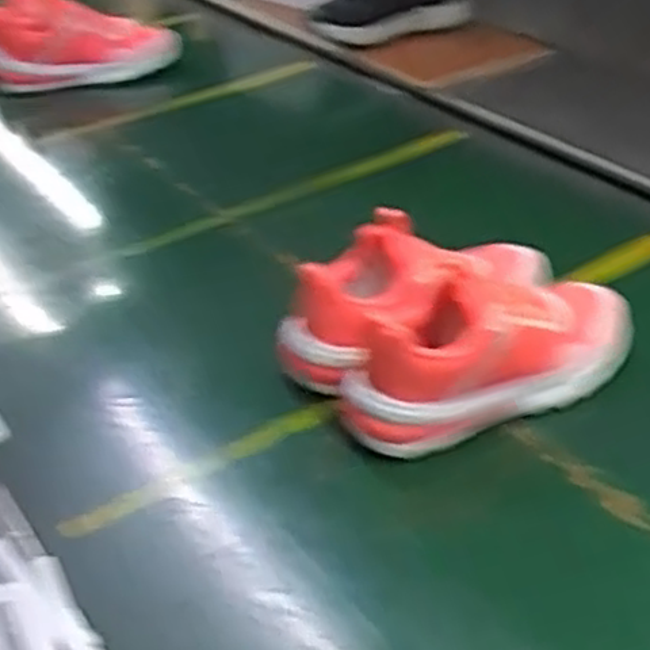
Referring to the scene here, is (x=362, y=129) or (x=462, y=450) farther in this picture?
(x=362, y=129)

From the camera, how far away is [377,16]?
1516 millimetres

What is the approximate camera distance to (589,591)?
27.71 inches

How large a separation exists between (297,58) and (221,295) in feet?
1.706

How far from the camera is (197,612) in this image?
686 millimetres

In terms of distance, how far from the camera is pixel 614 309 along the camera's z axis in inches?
33.44

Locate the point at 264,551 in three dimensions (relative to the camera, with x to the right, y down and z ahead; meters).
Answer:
(-0.045, 0.167, 0.721)

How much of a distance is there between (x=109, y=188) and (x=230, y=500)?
693 mm

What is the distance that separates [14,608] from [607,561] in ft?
1.348

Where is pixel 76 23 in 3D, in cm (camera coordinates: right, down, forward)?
(-38.3, -46.4, 147.9)

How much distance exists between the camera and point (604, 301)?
2.852ft

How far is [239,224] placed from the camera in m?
1.110

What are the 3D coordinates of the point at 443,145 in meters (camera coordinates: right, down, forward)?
(0.152, -0.230, 1.235)

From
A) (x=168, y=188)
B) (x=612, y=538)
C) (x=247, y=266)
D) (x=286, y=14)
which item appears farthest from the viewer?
(x=286, y=14)

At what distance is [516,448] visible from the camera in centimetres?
77.8

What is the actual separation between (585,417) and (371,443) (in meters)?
0.420

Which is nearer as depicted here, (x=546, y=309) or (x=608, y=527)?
(x=608, y=527)

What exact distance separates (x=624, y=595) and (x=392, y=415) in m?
0.215

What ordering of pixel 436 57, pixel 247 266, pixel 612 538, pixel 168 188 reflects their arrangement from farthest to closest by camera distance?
1. pixel 436 57
2. pixel 168 188
3. pixel 247 266
4. pixel 612 538

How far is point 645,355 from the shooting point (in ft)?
3.501

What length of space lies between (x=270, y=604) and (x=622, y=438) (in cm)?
57.1

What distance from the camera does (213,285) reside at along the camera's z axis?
118.0 centimetres

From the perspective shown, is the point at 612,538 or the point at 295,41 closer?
the point at 612,538
